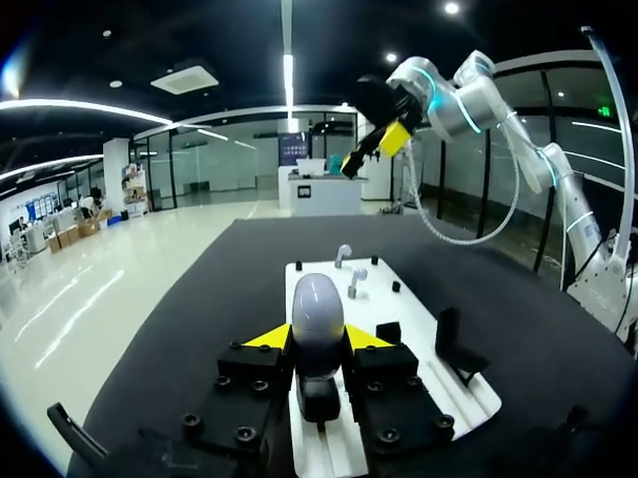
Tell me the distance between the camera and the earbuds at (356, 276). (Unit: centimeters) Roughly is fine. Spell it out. Twenty-five centimetres.
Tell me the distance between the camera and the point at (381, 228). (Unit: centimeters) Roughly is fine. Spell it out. Fifty-six centimetres.
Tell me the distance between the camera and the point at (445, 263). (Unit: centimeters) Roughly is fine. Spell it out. Thirty-five centimetres.
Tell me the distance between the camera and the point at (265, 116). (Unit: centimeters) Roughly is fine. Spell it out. Four hundred forty centimetres.
